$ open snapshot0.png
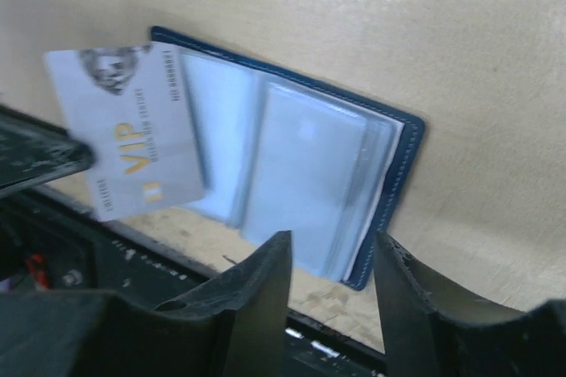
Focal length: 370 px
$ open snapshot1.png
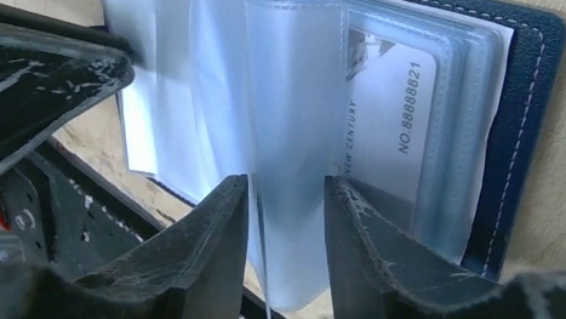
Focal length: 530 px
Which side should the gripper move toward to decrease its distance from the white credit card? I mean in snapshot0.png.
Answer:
Left.
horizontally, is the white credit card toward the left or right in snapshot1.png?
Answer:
Right.
